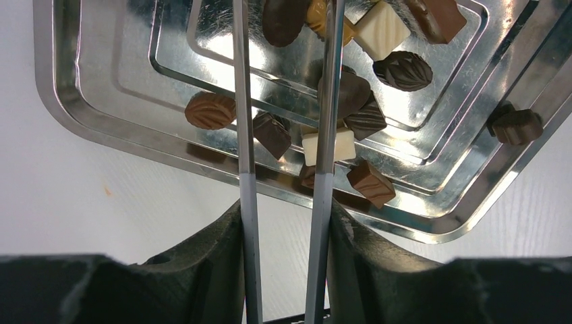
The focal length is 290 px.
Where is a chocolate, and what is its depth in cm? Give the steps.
Position in the image: (402, 71)
Edge pixels: (377, 61), (432, 79)
Size in the image = √((432 − 377)² + (79 − 61)²) = 58 px
True size ≈ 3.7 cm
Depth = focal length × true size / size in the image = 290 × 3.7 / 58 = 18.5 cm
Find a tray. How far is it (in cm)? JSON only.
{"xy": [131, 54], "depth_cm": 19.3}
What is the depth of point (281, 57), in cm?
19.5
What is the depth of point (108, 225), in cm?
26.0
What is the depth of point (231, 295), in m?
0.090
